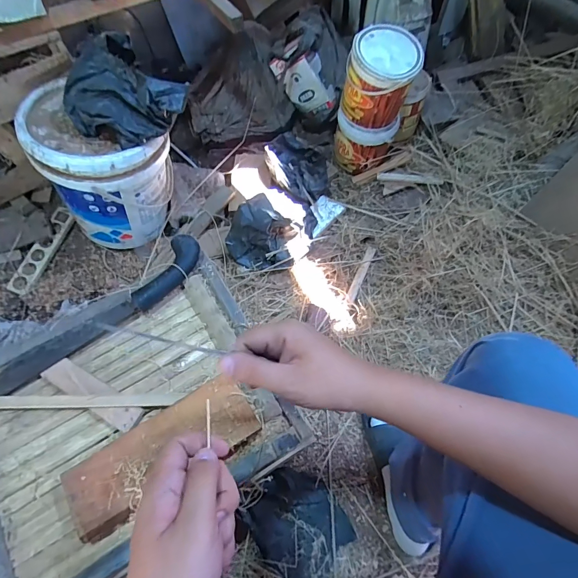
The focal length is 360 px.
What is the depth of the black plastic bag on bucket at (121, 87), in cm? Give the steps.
Edges: (76, 55), (169, 129)
True size ≈ 24.7 cm
Size in the image = √((169 − 76)² + (129 − 55)²) = 119 px
Distance from the camera = focal length × true size / size in the image = 360 × 24.7 / 119 = 74.7 cm
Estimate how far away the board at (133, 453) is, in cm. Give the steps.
Edges: (71, 514), (246, 398)
True size ≈ 25.8 cm
Size in the image = √((246 − 71)² + (514 − 398)²) = 210 px
Distance from the camera = focal length × true size / size in the image = 360 × 25.8 / 210 = 44.2 cm
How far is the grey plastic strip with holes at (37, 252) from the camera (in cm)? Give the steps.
Edges: (68, 211), (15, 294)
True size ≈ 27.7 cm
Size in the image = √((68 − 15)² + (294 − 211)²) = 98 px
Distance from the camera = focal length × true size / size in the image = 360 × 27.7 / 98 = 101.8 cm
